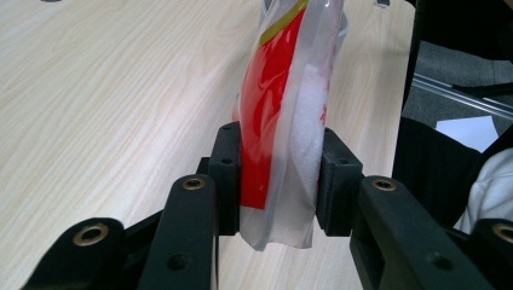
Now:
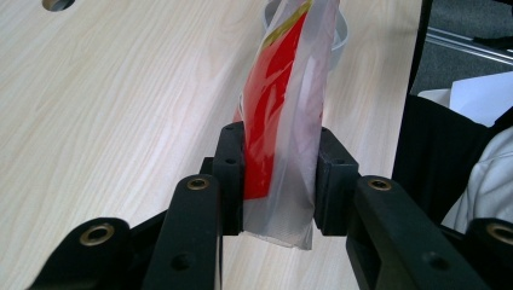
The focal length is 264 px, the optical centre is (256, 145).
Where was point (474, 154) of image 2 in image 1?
[471, 174]
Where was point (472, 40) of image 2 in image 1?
[451, 87]
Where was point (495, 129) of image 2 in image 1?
[488, 154]
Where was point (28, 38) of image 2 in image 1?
[13, 22]
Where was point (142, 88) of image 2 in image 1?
[128, 79]
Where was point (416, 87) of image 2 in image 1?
hidden
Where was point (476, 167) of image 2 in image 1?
[474, 186]
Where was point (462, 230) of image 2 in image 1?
hidden
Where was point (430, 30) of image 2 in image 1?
[413, 75]
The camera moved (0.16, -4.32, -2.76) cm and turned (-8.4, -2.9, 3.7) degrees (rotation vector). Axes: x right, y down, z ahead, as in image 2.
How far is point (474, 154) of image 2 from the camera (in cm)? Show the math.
In image 1: (471, 174)
Lens distortion: small
Without the rotation = (471, 174) rotated by (8.4, 2.9, -3.7) degrees = (494, 121)
Disparity in y = 121 - 154 = -33 px
Pixels from centre = 121 - 145 = -24 px
Depth = (focal length * move down - pixels from centre * move ahead) / disparity = (264 * (-4.32) - (-24) * (-2.76)) / (-33) = (-1140.48 - 66.24) / (-33) = -1206.72 / (-33) = 36.6 cm
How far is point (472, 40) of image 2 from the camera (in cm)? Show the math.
In image 1: (451, 87)
Lens distortion: small
Without the rotation = (451, 87) rotated by (8.4, 2.9, -3.7) degrees = (477, 27)
Disparity in y = 27 - 40 = -13 px
Pixels from centre = 27 - 145 = -118 px
Depth = (focal length * move down - pixels from centre * move ahead) / disparity = (264 * (-4.32) - (-118) * (-2.76)) / (-13) = (-1140.48 - 325.68) / (-13) = -1466.16 / (-13) = 112.8 cm
